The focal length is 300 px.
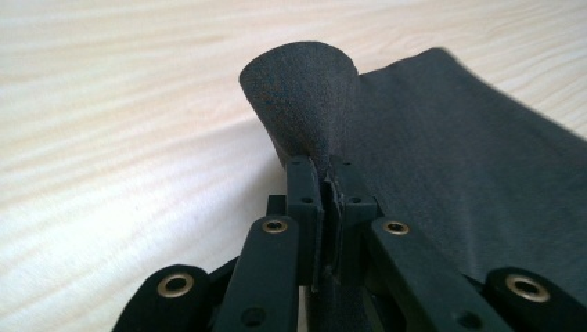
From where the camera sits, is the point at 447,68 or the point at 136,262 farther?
the point at 447,68

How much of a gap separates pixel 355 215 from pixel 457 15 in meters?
0.300

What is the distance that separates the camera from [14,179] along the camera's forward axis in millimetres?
145

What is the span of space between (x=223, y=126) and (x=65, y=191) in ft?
0.282

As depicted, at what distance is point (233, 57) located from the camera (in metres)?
0.213

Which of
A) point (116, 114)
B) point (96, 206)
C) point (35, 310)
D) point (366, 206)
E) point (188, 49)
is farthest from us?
point (188, 49)

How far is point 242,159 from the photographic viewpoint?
170 mm

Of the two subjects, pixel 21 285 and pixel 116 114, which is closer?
pixel 21 285

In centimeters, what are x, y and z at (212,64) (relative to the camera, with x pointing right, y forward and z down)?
(-5.5, 20.6, -7.0)

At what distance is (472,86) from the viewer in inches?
9.16

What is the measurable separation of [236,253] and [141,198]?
5.5 cm

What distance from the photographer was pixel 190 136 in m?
0.173

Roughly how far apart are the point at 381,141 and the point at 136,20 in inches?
7.74

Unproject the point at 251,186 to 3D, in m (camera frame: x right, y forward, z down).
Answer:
(-0.022, 0.162, 0.011)

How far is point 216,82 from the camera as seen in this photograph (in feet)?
0.649

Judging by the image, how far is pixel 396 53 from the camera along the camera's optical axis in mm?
243

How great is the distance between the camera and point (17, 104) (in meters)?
0.167
